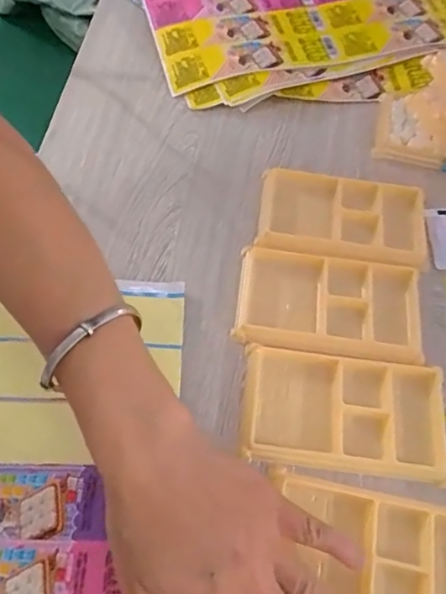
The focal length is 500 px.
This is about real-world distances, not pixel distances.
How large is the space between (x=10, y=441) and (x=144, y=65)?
0.37 m

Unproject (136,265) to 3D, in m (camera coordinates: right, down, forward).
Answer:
(-0.066, -0.024, 0.385)

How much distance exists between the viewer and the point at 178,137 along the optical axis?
1.489 feet

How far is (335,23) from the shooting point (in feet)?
1.72

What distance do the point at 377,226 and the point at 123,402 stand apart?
0.26m

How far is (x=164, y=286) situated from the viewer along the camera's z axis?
368 mm

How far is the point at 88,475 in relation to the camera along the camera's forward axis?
302 mm

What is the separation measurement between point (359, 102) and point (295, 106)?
0.07 meters

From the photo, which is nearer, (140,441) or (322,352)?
(140,441)

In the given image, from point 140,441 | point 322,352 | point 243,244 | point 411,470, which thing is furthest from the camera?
point 243,244

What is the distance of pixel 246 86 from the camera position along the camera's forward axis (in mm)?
472

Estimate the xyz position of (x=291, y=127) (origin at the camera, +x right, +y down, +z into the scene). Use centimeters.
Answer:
(6.5, -15.9, 46.8)

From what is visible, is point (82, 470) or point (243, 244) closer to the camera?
point (82, 470)

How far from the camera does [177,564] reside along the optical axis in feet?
0.80

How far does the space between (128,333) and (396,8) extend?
0.49m

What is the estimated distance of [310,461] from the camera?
0.32 metres

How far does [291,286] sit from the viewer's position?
1.247ft

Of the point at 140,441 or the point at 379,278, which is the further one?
the point at 379,278

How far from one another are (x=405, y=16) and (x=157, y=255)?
39.7cm

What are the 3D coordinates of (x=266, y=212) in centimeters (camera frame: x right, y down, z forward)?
(3.5, -6.7, 40.1)

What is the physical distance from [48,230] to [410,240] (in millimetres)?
277

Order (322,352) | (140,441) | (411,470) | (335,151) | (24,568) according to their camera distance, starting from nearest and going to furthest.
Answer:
(140,441)
(24,568)
(411,470)
(322,352)
(335,151)

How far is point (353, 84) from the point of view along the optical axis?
48.9 centimetres
